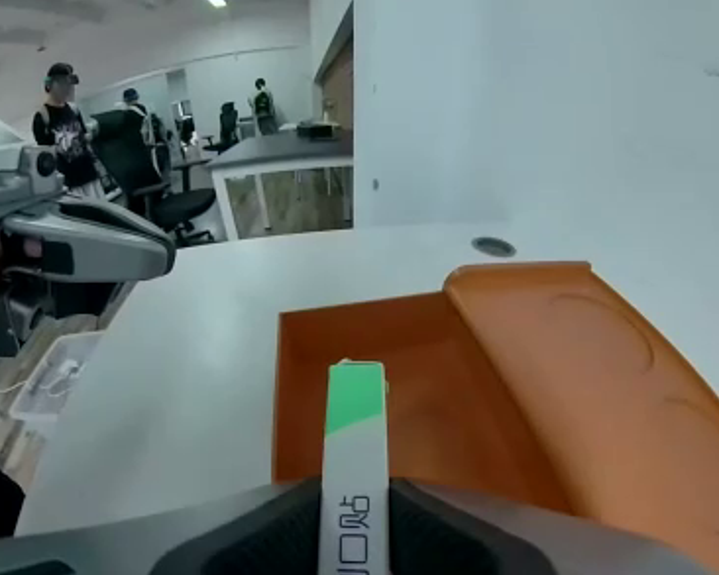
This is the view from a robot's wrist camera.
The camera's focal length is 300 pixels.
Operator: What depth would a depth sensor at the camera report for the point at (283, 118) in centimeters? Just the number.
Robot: 496.9
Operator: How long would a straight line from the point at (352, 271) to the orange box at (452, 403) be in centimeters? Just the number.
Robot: 21.8
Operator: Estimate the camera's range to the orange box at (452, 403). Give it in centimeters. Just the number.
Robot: 20.2
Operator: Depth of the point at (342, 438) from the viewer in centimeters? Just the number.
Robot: 10.2
